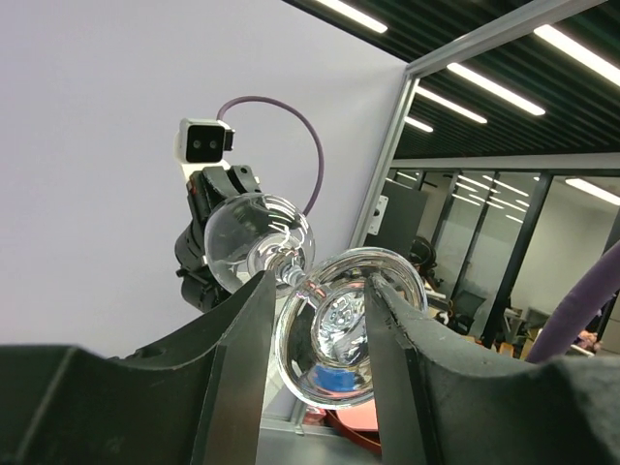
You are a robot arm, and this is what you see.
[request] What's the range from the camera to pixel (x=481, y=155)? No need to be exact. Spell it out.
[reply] five hundred four centimetres
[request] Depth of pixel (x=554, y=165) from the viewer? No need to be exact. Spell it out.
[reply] four hundred twenty-nine centimetres
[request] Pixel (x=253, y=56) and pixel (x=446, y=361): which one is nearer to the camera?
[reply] pixel (x=446, y=361)
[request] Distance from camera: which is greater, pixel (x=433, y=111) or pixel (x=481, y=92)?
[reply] pixel (x=433, y=111)
